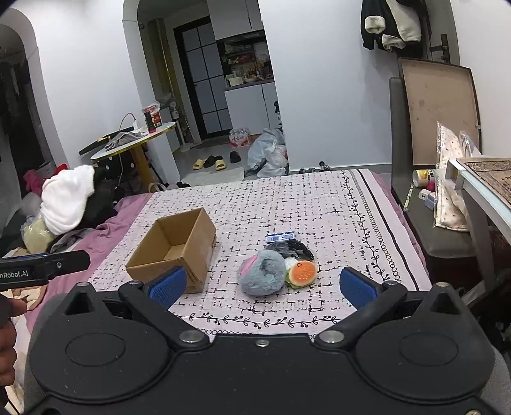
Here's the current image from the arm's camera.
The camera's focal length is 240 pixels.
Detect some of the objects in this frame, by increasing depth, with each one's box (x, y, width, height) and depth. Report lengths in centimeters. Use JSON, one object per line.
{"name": "grey plush toy", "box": [238, 250, 48, 46], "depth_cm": 42.9}
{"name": "grey chair", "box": [389, 78, 92, 212], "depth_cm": 43.6}
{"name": "orange round plush toy", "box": [288, 260, 29, 28], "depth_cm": 44.2}
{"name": "framed brown board", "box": [399, 58, 82, 108], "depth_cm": 62.5}
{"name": "cardboard box", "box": [126, 208, 90, 85], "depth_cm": 62.9}
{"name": "white plastic bag", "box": [264, 140, 24, 28], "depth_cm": 185.2}
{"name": "white plastic bag", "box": [257, 162, 29, 16], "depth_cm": 192.3}
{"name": "white plastic bag", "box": [248, 129, 36, 41], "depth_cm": 201.9}
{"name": "yellow slipper", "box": [215, 159, 11, 12], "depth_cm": 235.6}
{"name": "yellow slipper", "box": [193, 159, 12, 11], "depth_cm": 251.2}

